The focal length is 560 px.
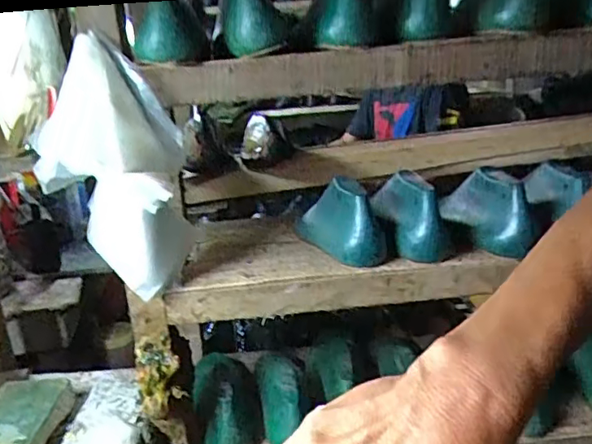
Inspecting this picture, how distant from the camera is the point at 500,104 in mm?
1683

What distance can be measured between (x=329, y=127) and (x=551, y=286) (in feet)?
6.660

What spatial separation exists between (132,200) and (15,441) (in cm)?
29.4

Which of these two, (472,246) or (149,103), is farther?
(472,246)

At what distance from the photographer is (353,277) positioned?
66.8 cm

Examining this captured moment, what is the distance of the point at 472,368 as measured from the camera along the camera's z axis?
28.4 centimetres

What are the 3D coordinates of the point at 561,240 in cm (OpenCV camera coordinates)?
(16.2, 1.1, 34.7)

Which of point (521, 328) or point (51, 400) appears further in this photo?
point (51, 400)

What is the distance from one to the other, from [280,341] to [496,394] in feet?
2.561

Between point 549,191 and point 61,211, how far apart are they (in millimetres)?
1073

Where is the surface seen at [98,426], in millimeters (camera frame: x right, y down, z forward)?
(-239, 248, 672)

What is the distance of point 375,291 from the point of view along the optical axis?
0.667m

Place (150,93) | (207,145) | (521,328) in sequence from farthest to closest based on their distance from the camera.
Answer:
(207,145), (150,93), (521,328)

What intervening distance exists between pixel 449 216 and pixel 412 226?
0.094m

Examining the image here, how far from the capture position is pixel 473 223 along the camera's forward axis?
707 mm

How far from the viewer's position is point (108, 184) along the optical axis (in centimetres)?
58.6

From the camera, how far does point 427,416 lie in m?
0.278

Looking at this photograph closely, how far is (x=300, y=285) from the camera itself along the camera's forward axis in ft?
2.159

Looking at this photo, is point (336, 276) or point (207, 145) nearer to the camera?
point (336, 276)

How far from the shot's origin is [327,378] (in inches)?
31.58

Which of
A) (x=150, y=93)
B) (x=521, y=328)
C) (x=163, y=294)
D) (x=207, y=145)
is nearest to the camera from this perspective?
(x=521, y=328)

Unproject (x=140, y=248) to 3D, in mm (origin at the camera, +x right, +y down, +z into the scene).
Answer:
(-173, 29, 619)

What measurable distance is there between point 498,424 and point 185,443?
52.7 cm
